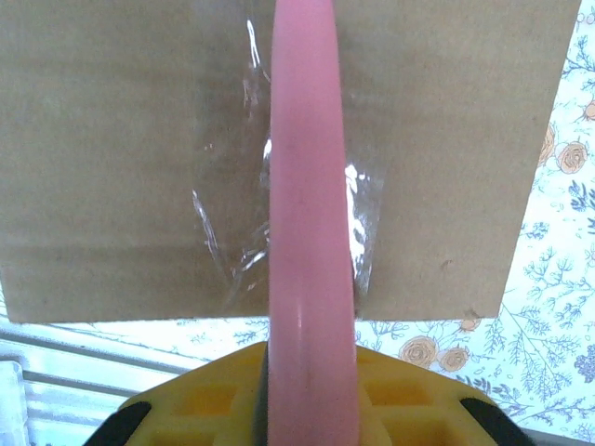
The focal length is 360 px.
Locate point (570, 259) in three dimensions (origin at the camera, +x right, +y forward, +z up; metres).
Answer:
(0.248, 0.329, -0.034)

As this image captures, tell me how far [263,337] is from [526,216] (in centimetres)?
24.2

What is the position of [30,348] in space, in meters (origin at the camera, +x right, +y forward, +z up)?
(-0.191, 0.253, -0.089)

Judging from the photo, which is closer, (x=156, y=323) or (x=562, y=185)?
(x=156, y=323)

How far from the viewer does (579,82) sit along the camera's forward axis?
276 mm

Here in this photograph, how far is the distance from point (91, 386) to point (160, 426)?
0.270m

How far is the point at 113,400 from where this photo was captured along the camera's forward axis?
280 mm

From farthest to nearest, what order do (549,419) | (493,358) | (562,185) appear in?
(549,419)
(493,358)
(562,185)

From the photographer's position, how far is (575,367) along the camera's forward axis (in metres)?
0.375

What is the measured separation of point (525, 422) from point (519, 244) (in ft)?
0.708

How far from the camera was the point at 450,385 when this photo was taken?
2.69 inches

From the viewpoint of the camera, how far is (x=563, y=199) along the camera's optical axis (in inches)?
12.09

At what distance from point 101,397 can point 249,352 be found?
0.856 ft

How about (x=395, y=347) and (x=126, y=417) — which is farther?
(x=395, y=347)

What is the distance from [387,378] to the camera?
72mm

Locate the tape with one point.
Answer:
[358, 214]

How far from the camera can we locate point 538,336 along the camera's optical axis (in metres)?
0.351

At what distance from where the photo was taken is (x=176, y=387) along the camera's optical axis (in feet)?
0.227
